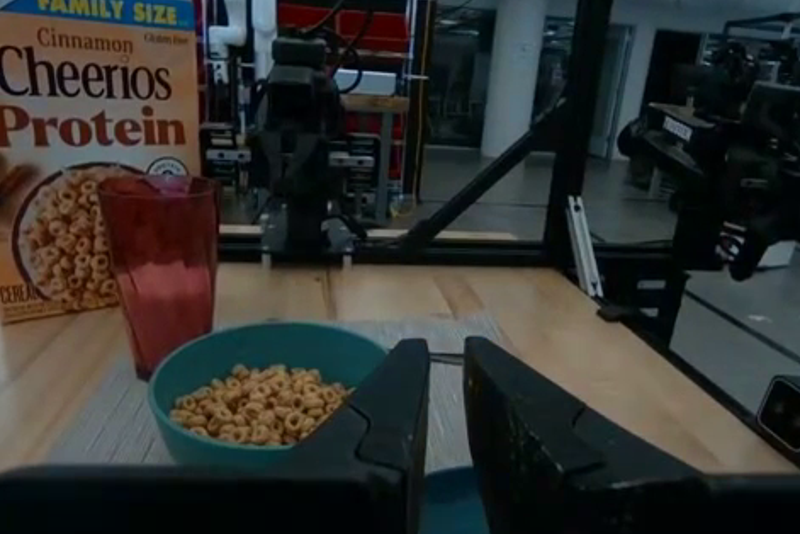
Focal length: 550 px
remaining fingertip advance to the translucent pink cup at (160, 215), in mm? 286 millimetres.
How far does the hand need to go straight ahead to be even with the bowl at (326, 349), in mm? 268 millimetres.
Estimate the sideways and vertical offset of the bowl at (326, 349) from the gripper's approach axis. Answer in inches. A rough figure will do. Left: 3 inches, then down: 5 inches.
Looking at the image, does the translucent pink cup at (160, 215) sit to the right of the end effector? No.
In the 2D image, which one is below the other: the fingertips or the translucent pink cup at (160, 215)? The fingertips.
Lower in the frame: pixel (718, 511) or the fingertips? Pixel (718, 511).
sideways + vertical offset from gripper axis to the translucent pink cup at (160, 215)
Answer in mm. Left: 186 millimetres, then down: 41 millimetres.
